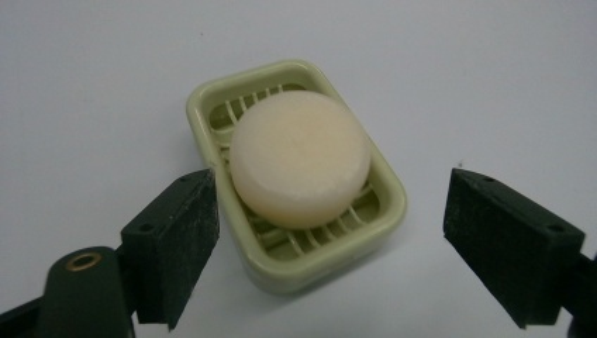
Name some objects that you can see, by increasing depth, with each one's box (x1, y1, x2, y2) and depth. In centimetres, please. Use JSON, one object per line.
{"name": "white round soap", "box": [230, 92, 370, 230], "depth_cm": 14.2}
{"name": "green plastic soap dish", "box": [187, 61, 407, 293], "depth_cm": 15.1}

